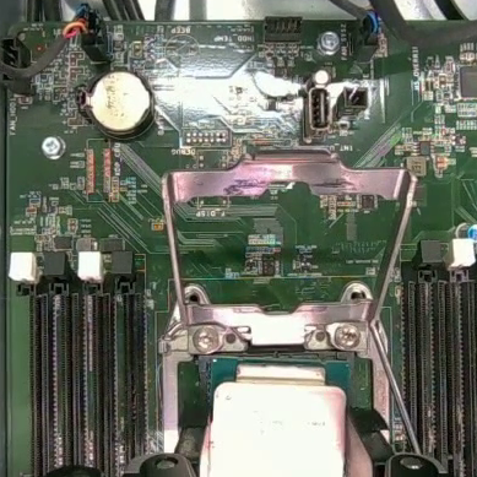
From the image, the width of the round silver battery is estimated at 24 mm.
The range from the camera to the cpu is 152 mm.
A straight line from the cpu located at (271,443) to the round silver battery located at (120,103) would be 120 mm long.
